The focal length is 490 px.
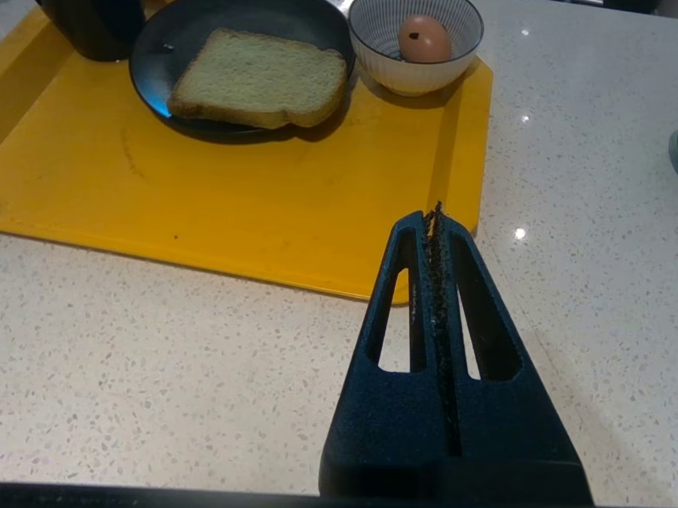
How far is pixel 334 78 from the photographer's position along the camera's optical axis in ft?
1.320

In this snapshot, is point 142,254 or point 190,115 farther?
point 190,115

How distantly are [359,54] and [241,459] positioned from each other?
32.1 centimetres

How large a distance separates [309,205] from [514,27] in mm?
312

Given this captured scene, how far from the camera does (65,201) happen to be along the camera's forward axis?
391 mm

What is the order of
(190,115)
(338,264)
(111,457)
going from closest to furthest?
(111,457) → (338,264) → (190,115)

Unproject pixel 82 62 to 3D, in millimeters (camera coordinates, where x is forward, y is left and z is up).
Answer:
(473, 240, 180)

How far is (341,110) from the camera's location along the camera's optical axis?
0.433m

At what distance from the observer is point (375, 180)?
39.1 cm

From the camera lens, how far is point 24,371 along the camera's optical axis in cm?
32.4

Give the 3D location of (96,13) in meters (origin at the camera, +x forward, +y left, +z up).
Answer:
(0.428, 0.206, 0.206)

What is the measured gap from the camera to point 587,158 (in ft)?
1.317

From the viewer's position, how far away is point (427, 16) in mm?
421

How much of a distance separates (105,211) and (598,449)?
0.385 m

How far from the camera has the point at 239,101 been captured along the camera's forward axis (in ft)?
1.301

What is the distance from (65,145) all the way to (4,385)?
202mm

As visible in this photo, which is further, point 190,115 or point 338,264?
point 190,115

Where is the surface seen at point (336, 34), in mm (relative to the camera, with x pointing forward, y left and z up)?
(449, 2, 204)

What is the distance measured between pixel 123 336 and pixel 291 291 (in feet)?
0.372

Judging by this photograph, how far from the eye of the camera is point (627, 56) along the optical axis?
18.53 inches

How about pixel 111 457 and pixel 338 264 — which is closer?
pixel 111 457

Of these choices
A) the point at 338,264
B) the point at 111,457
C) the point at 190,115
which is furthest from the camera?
the point at 190,115

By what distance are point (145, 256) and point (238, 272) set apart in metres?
0.068
